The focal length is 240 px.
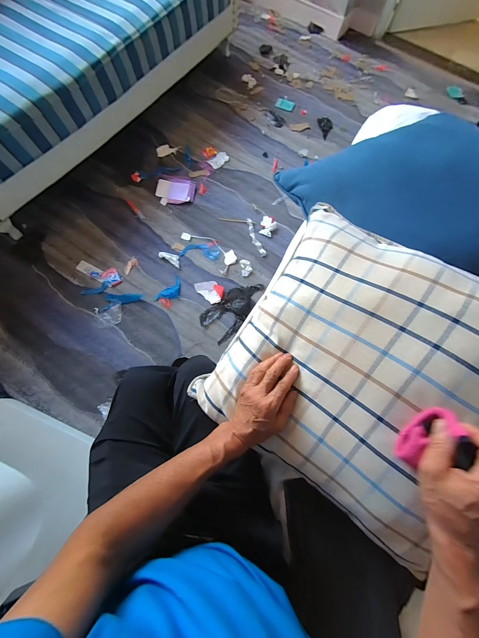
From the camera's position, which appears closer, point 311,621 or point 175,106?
point 311,621

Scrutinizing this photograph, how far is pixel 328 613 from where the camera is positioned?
385 millimetres

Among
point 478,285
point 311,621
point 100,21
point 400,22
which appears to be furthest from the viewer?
point 400,22

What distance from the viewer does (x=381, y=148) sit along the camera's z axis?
52.7cm

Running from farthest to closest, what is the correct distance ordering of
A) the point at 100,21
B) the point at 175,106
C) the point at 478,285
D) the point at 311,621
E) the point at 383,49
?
the point at 383,49, the point at 175,106, the point at 100,21, the point at 311,621, the point at 478,285

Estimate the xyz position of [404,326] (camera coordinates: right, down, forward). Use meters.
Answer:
(0.229, 0.010, 0.329)

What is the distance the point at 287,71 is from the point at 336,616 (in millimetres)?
2104

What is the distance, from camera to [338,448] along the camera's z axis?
0.354 metres

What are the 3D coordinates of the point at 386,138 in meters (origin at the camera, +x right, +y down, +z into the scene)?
(0.332, -0.407, 0.536)

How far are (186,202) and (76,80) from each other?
0.522 metres

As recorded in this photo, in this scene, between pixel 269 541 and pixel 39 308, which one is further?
pixel 39 308

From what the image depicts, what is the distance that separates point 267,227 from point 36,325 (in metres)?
1.087

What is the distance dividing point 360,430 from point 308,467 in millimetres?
105

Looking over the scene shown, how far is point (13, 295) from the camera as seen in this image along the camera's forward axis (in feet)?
3.205

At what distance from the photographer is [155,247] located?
1.102 metres

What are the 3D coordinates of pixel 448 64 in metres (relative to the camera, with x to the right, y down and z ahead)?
(1.225, -1.495, 1.395)

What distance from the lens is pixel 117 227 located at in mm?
1169

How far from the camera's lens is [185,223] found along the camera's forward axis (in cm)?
113.7

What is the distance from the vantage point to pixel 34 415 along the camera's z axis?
2.740ft

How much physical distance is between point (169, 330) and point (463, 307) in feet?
3.045

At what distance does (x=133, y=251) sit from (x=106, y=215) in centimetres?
26.3

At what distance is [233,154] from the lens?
124.5 cm

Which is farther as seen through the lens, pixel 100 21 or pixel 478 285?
pixel 100 21
